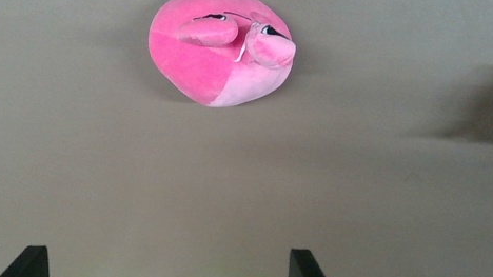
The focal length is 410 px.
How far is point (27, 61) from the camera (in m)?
0.608
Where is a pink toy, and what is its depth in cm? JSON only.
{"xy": [220, 47], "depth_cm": 43.9}
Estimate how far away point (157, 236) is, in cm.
67.5
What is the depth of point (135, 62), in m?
0.602
